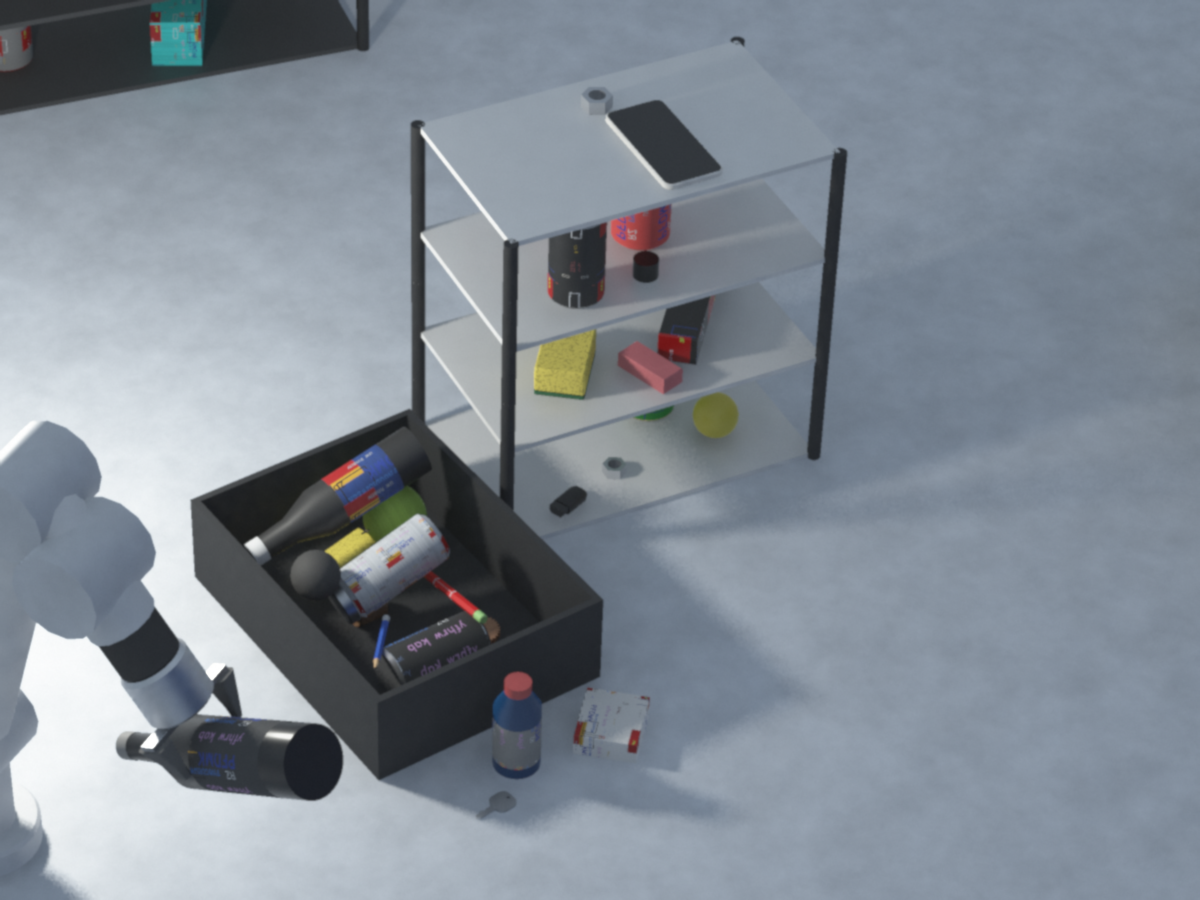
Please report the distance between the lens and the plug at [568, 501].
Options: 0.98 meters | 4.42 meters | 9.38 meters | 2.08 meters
4.42 meters
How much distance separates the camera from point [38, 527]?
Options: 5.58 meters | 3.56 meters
3.56 meters
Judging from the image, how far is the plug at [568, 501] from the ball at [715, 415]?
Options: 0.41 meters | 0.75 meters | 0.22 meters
0.22 meters
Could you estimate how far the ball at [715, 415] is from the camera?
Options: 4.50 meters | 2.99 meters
4.50 meters
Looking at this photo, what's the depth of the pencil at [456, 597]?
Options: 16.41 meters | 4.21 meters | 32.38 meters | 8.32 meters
4.21 meters
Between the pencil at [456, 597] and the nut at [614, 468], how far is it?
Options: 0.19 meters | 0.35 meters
0.35 meters
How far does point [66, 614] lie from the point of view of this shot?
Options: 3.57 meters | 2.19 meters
3.57 meters
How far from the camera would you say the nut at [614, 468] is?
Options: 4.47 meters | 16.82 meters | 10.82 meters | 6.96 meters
4.47 meters
